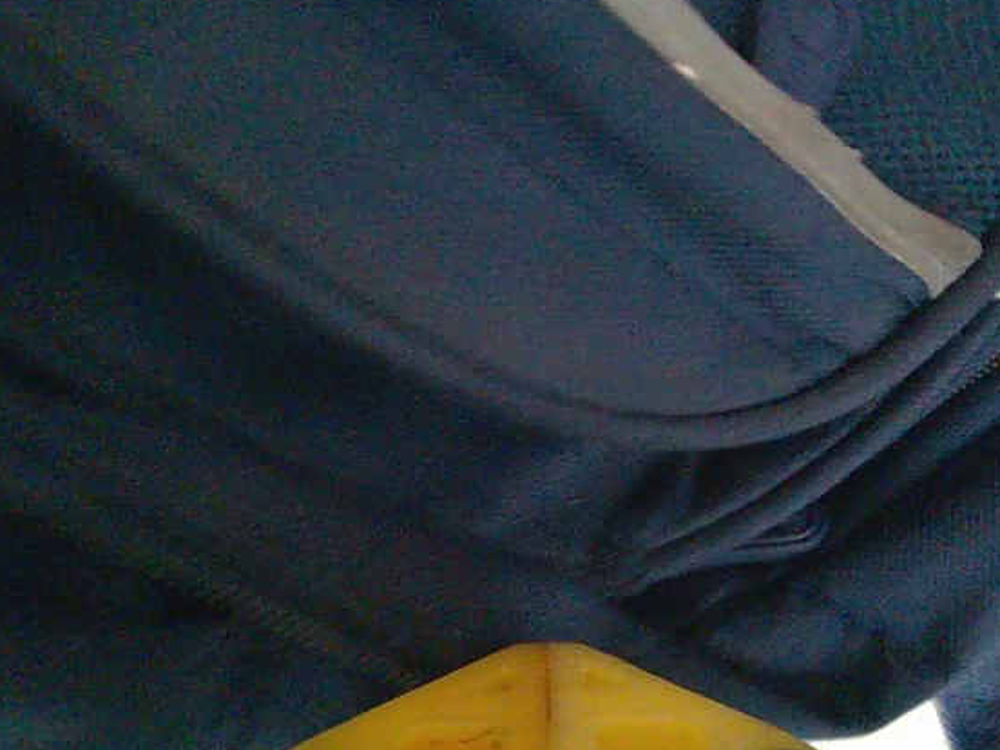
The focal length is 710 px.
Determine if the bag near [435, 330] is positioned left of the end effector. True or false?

True.

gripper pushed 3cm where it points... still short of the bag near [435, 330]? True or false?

False.

